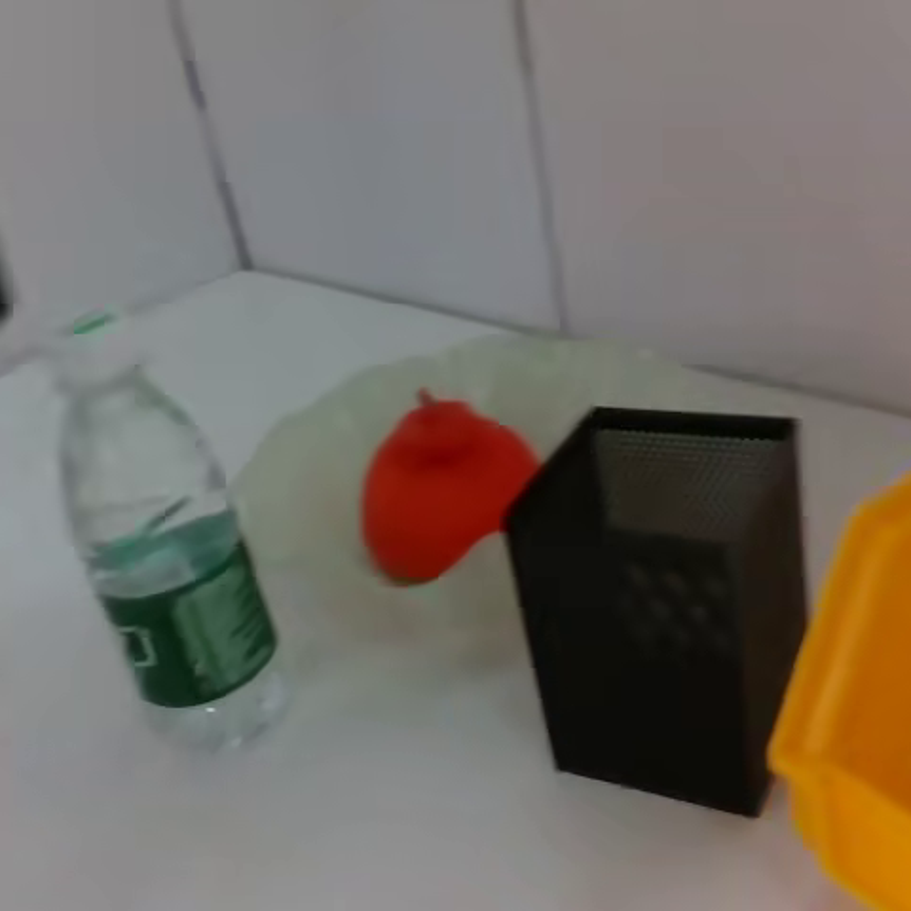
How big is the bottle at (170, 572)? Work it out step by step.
True size ≈ 17.7 cm
Endpoints: (86, 320), (228, 747)
Size in pixels = sqrt((228 - 86)^2 + (747 - 320)^2) = 450 px
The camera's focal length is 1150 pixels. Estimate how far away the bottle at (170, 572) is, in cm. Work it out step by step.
Depth = focal length * true size / size in pixels = 1150 * 17.7 / 450 = 45.2 cm
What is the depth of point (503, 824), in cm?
39.5
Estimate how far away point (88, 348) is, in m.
0.394
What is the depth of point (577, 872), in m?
0.371
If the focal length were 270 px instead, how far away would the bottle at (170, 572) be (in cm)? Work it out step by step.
Depth = focal length * true size / size in pixels = 270 * 17.7 / 450 = 10.6 cm
